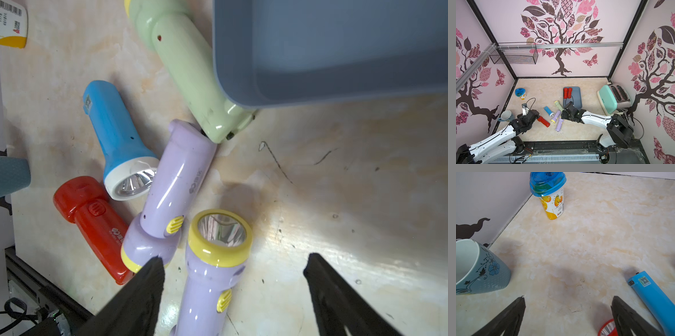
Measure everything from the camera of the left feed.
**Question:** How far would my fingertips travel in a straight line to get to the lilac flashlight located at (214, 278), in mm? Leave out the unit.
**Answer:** 38

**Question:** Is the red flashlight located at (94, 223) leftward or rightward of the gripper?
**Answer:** left

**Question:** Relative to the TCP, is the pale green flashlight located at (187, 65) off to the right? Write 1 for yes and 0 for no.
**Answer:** 0

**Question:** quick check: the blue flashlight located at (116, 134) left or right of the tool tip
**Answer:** left

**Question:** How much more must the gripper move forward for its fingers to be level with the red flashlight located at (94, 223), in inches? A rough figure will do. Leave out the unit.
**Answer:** 4

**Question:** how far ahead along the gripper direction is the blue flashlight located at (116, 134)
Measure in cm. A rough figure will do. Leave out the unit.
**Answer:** 11

